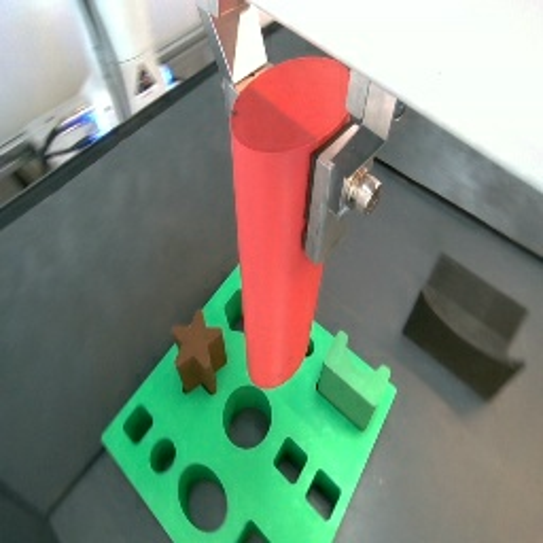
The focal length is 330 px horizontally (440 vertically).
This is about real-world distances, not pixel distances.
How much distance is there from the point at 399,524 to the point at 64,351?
389mm

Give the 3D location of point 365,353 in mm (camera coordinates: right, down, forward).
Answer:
(135, 80, 444)

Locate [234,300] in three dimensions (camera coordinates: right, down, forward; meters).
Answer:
(-0.040, 0.026, 0.439)

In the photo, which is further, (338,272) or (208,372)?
(338,272)

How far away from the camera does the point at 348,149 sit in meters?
0.117

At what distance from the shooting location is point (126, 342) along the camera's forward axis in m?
0.401

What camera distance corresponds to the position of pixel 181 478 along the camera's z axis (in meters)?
0.332

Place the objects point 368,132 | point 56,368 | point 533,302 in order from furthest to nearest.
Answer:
point 533,302 → point 56,368 → point 368,132

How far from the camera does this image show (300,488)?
1.053 feet

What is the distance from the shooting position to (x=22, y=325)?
34.1 centimetres

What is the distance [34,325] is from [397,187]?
565mm

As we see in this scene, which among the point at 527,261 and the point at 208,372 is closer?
the point at 208,372

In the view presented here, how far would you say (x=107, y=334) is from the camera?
38.8 centimetres

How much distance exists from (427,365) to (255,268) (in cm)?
35.8

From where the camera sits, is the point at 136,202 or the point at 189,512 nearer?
the point at 189,512

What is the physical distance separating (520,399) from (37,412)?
564 millimetres

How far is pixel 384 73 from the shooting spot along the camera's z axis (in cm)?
7.8

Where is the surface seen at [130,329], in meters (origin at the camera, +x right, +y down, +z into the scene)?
(-0.164, 0.051, 0.404)

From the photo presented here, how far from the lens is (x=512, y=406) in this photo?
405 mm

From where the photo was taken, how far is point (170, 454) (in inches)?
14.64

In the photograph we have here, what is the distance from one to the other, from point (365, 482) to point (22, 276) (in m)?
0.404

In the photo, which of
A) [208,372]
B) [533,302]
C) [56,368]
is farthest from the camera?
[533,302]

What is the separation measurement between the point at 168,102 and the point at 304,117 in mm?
367
